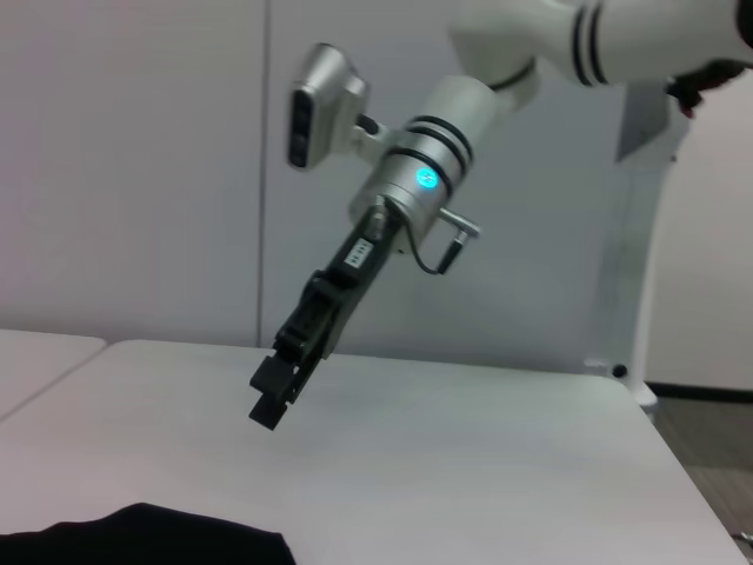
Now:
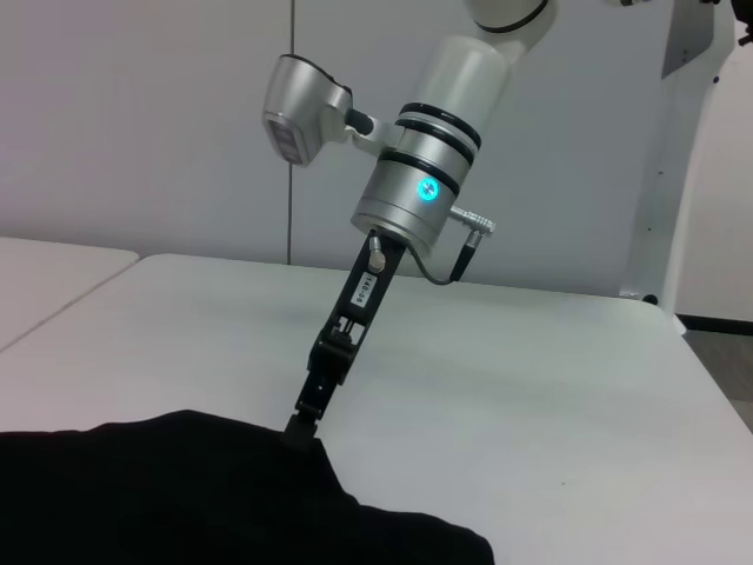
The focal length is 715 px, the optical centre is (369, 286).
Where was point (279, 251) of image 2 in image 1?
[247, 334]
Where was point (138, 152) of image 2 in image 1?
[107, 239]
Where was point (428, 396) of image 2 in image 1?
[394, 480]
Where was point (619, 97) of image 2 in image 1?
[570, 182]
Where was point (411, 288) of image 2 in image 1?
[378, 368]
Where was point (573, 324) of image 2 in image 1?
[537, 401]
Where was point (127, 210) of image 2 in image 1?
[96, 296]
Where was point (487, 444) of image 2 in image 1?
[451, 529]
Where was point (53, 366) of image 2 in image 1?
[15, 460]
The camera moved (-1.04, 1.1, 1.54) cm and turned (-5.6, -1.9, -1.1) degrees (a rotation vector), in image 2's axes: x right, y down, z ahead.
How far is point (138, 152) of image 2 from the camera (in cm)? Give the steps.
Same point in image 1: (107, 239)
Lens distortion: small
Corrected for the turn = (107, 239) rotated by (5.6, 1.9, 1.1) degrees = (132, 164)
Parallax in y = 164 − 152 = 12 px
Pixels from centre = 164 − 286 = -122 px
Depth = (focal length × move down − pixels from centre × move ahead) / parallax = (715 × 1.1 − (-122) × 1.54) / 12 = (786.5 − (-187.88)) / 12 = 974.38 / 12 = 81.2 cm
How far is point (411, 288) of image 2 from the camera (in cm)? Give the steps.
Same point in image 1: (378, 368)
Lens distortion: small
Corrected for the turn = (378, 368) rotated by (5.6, 1.9, 1.1) degrees = (401, 298)
Parallax in x = 401 − 411 = -10 px
Pixels from centre = 401 − 369 = 32 px
Depth = (focal length × move right − pixels from centre × move ahead) / parallax = (715 × (-1.04) − 32 × 1.54) / (-10) = (-743.6 − 49.28) / (-10) = -792.88 / (-10) = 79.3 cm
